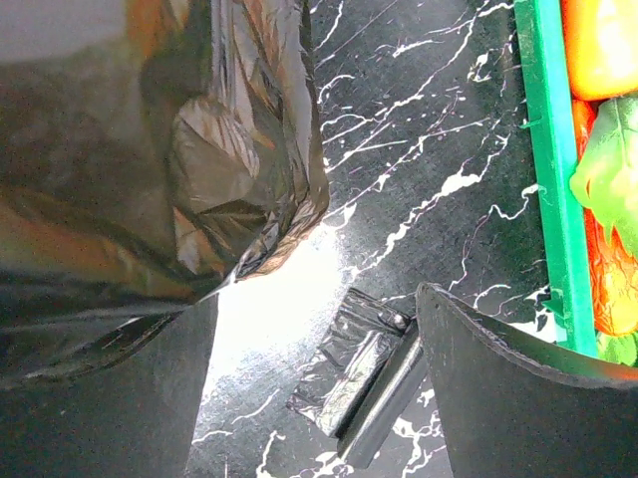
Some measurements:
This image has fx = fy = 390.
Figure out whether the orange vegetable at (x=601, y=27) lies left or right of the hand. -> right
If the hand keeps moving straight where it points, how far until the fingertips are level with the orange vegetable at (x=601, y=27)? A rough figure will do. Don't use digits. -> twelve centimetres
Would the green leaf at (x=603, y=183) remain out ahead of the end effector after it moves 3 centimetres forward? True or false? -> true
